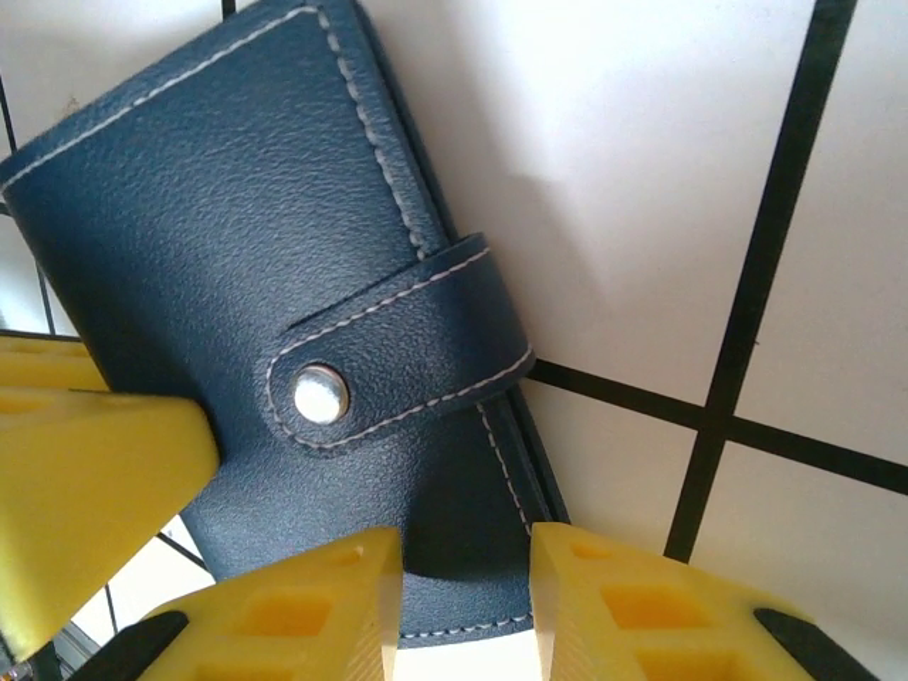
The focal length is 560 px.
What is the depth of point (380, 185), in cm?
7.7
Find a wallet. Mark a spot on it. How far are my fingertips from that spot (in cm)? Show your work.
Where the fingertips would meet: at (465, 553), depth ≈ 9.3 cm
Wallet: at (234, 223), depth ≈ 8.4 cm
Ahead = object depth - fingertip depth = 8.4 - 9.3 = -0.9 cm
Right of the fingertips ≈ -3.5 cm
Down from the fingertips ≈ -5.3 cm
Straight-line distance = sqrt(ahead^2 + right^2 + down^2) = sqrt((-0.9)^2 + (-3.5)^2 + (-5.3)^2) = 6.4 cm
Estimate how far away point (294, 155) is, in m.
0.08
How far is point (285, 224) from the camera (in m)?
0.08
